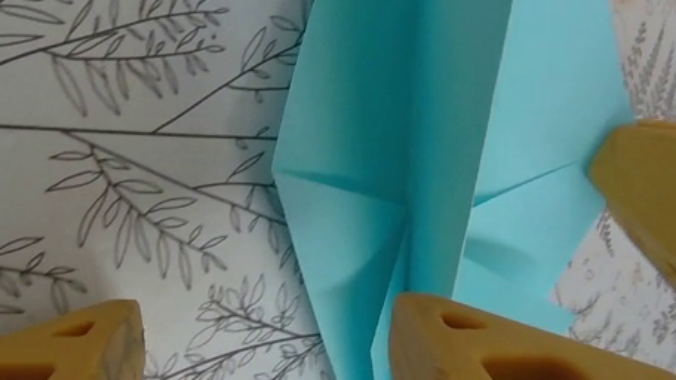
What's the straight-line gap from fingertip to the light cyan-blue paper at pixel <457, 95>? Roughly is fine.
About 6 cm straight-line.
